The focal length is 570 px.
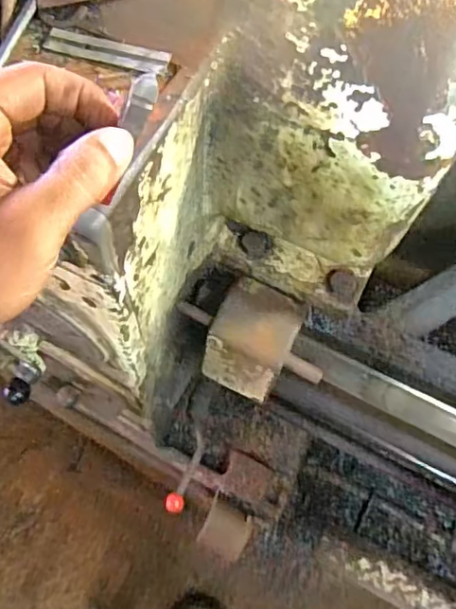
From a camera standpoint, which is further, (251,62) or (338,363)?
(338,363)

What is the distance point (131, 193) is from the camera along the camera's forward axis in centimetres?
34.2

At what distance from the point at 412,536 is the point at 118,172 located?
1326 millimetres

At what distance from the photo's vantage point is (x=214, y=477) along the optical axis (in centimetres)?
97.1

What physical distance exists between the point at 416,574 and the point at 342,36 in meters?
1.163

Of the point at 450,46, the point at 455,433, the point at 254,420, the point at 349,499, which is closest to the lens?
the point at 450,46

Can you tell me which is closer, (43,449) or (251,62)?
(251,62)

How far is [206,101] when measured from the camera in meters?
0.387

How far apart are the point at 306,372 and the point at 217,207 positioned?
196 millimetres

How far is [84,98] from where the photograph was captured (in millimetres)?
215

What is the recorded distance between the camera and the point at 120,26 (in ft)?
1.200

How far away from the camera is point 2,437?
1.434 metres

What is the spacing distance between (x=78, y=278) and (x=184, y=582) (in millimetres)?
1174

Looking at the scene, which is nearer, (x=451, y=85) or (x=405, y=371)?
(x=451, y=85)

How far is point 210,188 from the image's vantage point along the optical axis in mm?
499

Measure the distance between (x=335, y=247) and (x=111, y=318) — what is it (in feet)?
0.645

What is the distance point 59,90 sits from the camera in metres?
0.212

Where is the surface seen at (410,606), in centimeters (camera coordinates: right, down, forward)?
(33.8, 56.2, 123.5)

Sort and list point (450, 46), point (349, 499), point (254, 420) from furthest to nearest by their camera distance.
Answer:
point (349, 499), point (254, 420), point (450, 46)

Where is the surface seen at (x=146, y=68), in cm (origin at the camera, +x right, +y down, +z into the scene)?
(-5.4, -15.6, 35.8)

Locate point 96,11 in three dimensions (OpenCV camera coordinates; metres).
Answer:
(-0.091, -0.203, 0.366)

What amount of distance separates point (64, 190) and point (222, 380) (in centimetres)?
48.9

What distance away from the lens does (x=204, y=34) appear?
361 millimetres
